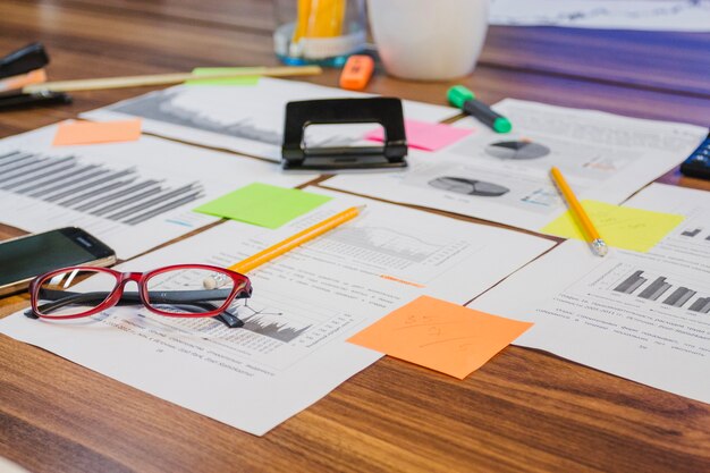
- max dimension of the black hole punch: 0.10 metres.
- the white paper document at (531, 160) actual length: 0.31 metres.
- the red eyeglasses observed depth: 0.97 metres.
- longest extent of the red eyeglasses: 0.14 metres.
